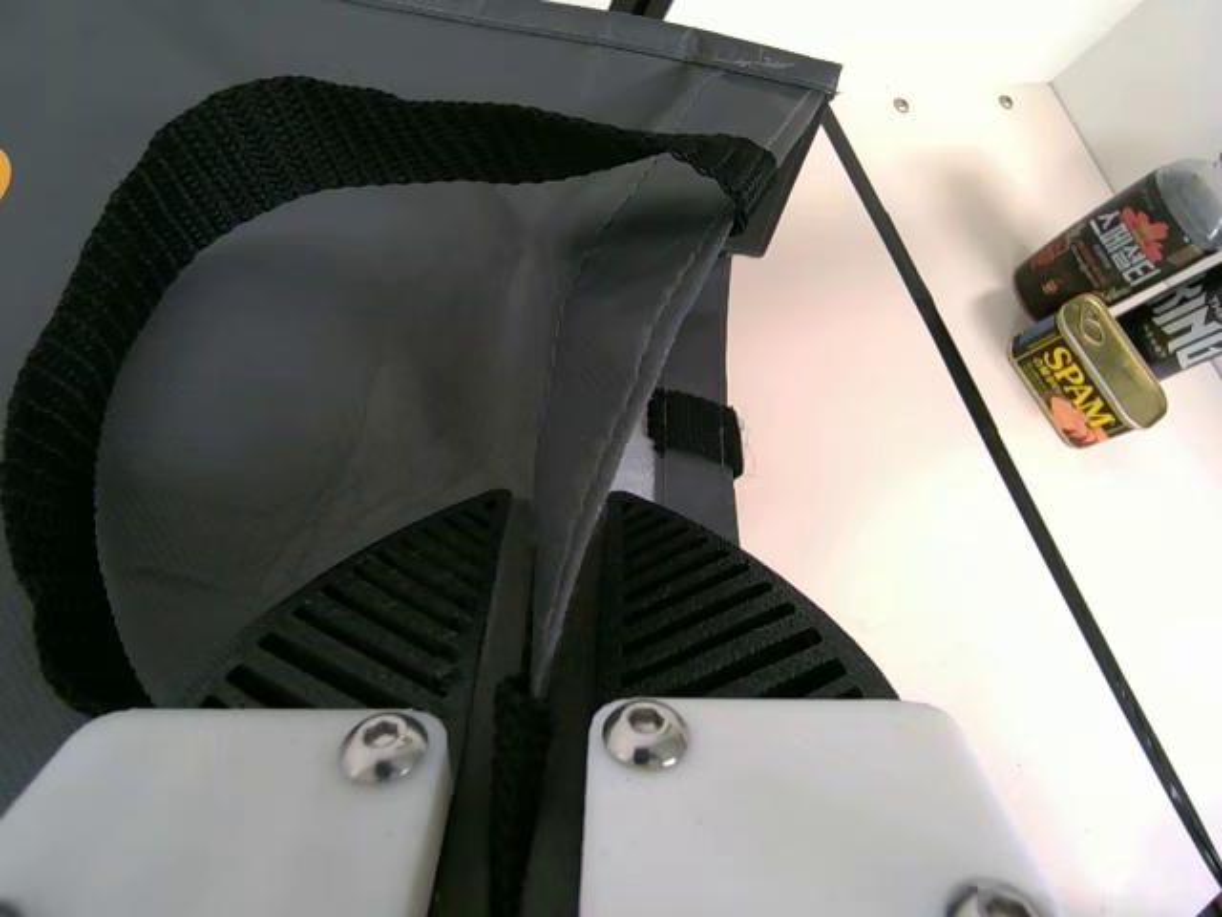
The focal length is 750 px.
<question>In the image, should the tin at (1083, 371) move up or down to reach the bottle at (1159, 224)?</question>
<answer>up</answer>
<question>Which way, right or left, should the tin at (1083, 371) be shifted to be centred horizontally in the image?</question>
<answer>left</answer>
